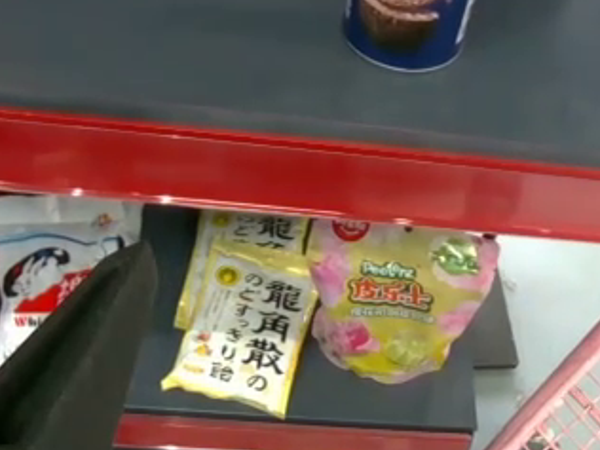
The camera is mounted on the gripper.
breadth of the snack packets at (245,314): 0.114 meters.
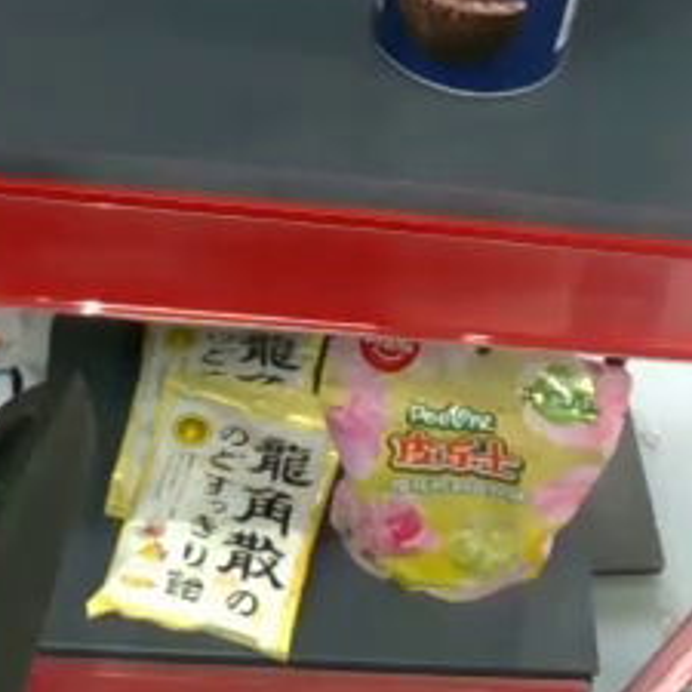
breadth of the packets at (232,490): 0.120 meters.
